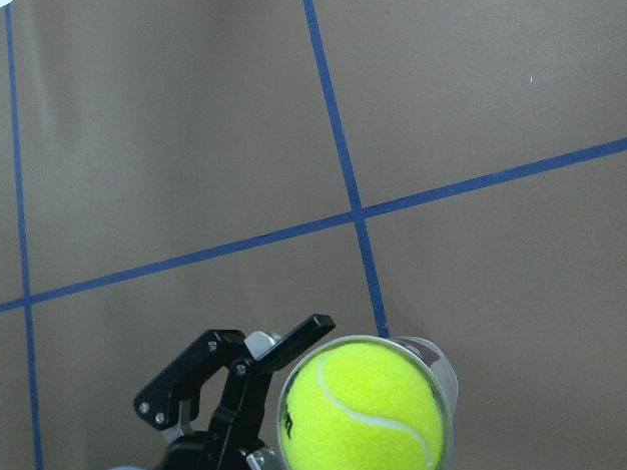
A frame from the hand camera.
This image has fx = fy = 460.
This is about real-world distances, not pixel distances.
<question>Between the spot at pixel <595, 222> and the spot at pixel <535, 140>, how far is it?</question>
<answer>3.3 inches</answer>
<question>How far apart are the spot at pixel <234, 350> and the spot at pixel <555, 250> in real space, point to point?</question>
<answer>10.9 inches</answer>
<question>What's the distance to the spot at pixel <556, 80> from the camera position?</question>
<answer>15.5 inches</answer>
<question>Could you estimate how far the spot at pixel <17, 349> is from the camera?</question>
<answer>21.0 inches</answer>
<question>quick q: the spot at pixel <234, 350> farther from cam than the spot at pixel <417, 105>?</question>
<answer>no</answer>
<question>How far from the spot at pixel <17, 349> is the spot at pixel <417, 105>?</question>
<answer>20.4 inches</answer>
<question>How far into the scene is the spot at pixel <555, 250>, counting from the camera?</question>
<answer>14.9 inches</answer>
